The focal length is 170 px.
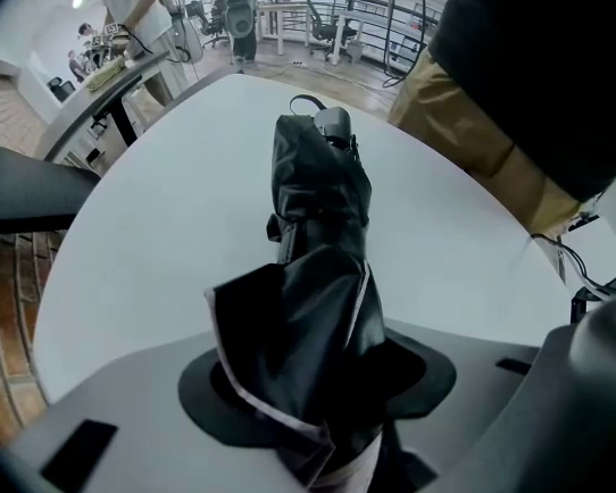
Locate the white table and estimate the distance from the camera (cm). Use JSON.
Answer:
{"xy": [157, 237], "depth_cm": 11.3}

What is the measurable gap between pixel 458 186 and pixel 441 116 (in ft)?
0.46

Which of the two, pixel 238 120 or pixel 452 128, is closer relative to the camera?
pixel 238 120

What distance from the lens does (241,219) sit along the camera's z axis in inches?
4.78

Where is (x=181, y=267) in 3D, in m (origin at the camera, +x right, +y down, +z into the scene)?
(-0.091, 0.016, 0.109)

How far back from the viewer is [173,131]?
143 mm

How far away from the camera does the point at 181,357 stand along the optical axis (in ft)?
0.37

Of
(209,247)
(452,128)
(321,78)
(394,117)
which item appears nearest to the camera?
(209,247)

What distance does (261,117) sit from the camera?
0.498 feet

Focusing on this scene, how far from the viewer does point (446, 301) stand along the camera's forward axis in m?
0.11

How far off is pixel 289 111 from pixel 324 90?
1.74 meters

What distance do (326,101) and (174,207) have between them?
0.20 meters

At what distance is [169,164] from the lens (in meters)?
0.13

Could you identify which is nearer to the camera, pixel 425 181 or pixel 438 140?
pixel 425 181

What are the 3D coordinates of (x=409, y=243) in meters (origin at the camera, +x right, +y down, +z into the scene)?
(0.081, -0.001, 0.125)

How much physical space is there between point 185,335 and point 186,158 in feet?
0.50

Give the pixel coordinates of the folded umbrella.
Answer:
(322, 225)

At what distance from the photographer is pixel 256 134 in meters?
0.14

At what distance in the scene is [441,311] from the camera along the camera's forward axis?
0.11 meters
